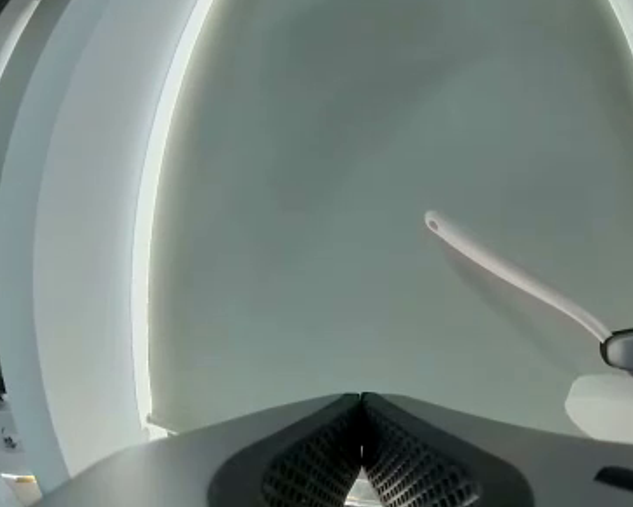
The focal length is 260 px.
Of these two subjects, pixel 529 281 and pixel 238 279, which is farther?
pixel 238 279

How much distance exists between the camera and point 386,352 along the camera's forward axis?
0.946 feet

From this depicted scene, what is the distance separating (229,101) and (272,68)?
0.08m

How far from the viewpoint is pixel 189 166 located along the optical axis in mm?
374

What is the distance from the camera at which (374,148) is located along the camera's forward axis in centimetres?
30.1

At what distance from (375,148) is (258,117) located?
0.17 m

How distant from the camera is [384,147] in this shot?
11.71 inches

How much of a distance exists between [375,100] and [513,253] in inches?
9.96

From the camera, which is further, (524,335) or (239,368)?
(239,368)

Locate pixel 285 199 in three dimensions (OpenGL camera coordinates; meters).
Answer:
(-0.040, 0.067, -0.329)

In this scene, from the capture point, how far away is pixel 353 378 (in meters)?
0.30

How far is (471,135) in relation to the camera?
26.9 cm

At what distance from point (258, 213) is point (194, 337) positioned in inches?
7.93

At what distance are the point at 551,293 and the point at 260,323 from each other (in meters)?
0.36

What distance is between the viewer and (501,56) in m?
0.26

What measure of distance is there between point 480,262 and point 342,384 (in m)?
0.22

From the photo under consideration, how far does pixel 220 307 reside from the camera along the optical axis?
0.35 metres

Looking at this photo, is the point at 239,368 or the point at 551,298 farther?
the point at 239,368

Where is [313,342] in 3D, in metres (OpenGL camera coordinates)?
(-0.006, -0.109, -0.313)

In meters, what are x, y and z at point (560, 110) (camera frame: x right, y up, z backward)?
(0.310, 0.198, -0.235)

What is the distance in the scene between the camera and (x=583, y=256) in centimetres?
22.4
